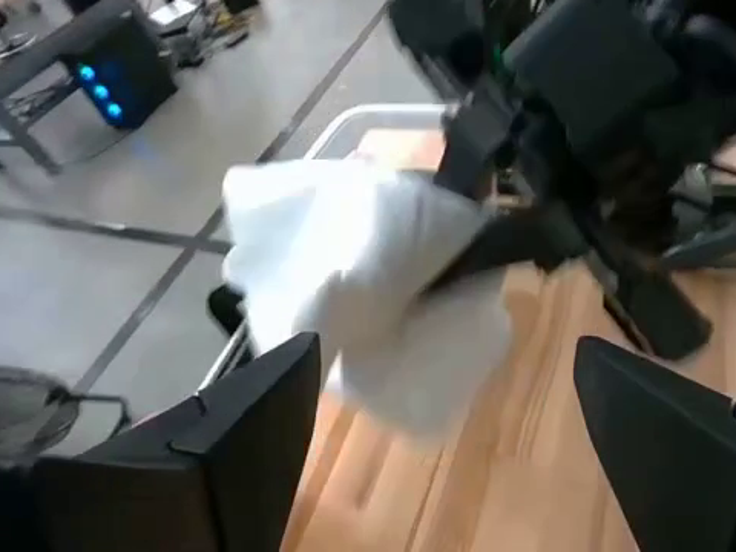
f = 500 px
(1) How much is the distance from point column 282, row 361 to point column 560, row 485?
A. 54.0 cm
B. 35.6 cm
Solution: B.
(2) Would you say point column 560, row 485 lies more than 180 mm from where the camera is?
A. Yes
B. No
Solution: A.
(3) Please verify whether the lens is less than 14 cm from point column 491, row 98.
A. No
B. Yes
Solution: A.
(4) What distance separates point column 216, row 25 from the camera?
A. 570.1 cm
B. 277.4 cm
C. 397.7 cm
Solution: C.
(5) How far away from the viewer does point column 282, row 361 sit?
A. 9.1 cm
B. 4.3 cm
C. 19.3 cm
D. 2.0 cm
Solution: A.
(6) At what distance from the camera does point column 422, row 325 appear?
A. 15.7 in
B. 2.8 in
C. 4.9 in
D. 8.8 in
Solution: D.
